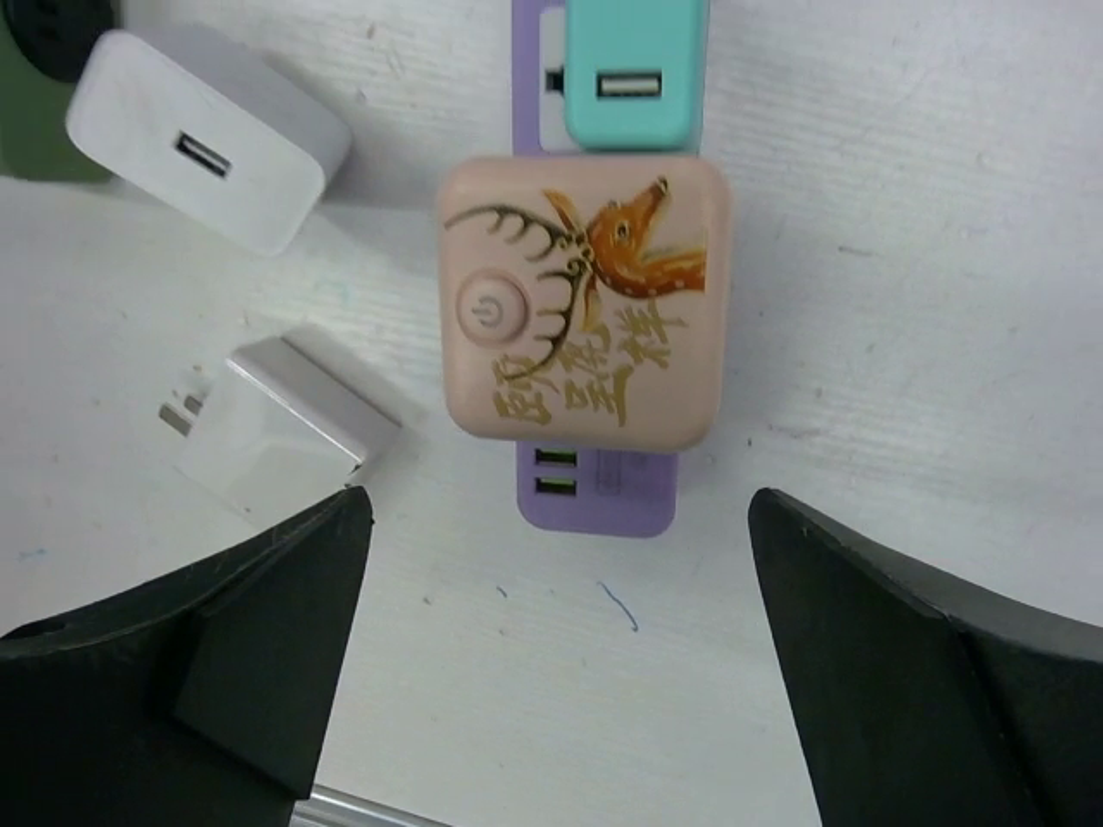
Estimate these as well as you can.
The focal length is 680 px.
<question>where is the pink plug relative to the camera? answer as x, y, z in mm, using x forward, y right, z down.</question>
<answer>[127, 3, -23]</answer>
<question>in camera coordinates (x forward, y right, z down), what is the position of the purple socket strip? use mm.</question>
<answer>[202, 9, 20]</answer>
